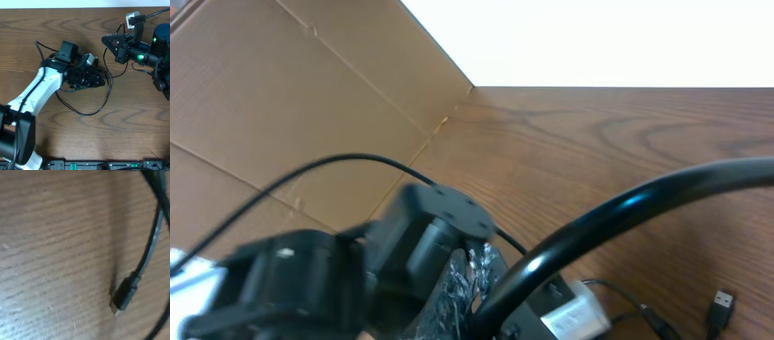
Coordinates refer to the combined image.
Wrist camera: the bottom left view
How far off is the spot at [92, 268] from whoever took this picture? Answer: About 19.0 centimeters.
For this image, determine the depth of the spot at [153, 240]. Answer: About 20.4 centimeters.
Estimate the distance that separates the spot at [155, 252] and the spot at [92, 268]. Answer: About 4.7 centimeters.
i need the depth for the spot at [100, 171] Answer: About 18.1 centimeters.
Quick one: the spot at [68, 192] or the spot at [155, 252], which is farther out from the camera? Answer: The spot at [155, 252].
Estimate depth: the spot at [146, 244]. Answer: About 20.5 centimeters.
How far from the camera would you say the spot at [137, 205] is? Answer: About 19.7 centimeters.
